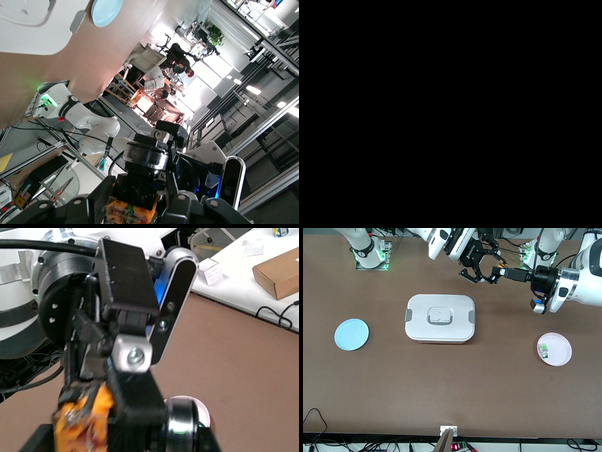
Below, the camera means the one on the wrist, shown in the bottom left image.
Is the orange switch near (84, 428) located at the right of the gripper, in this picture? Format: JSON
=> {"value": false}
